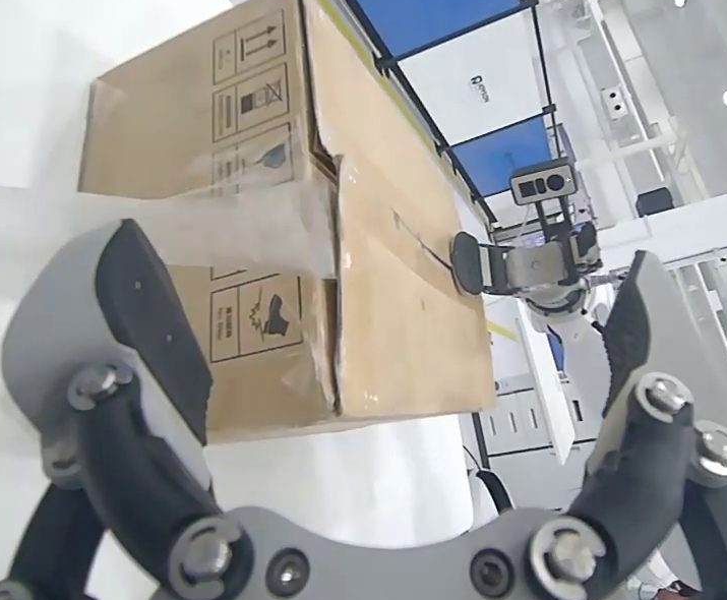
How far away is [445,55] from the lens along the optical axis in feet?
10.241

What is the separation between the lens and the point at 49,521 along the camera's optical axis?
0.083m

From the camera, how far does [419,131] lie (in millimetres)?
3771

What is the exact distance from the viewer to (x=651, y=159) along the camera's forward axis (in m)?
5.803

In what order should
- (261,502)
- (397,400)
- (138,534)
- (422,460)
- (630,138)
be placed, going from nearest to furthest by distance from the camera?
(138,534)
(397,400)
(261,502)
(422,460)
(630,138)

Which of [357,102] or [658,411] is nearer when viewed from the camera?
[658,411]

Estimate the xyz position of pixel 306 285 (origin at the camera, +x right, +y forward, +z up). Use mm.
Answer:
(-23, 206, 6)

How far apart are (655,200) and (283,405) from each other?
671.8 centimetres

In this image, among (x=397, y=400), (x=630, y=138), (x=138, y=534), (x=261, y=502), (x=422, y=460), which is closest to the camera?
(x=138, y=534)

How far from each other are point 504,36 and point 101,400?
11.599ft

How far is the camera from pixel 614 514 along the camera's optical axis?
0.067 meters

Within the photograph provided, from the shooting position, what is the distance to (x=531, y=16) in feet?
9.347

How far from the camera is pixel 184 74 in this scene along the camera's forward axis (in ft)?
0.903

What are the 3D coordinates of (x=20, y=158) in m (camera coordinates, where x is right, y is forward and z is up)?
(-0.191, 0.266, 0.078)

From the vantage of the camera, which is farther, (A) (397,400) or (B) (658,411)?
(A) (397,400)

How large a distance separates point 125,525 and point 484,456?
3.165 meters

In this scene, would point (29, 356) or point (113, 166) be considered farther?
point (113, 166)

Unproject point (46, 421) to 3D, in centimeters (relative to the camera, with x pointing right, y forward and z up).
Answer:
(-5.3, 8.6, -2.0)

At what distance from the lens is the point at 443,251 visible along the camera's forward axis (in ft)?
1.402

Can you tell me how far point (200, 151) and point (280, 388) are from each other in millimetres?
137

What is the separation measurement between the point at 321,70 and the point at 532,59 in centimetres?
358.3

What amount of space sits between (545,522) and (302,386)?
0.457 feet

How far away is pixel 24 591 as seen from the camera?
2.84 inches
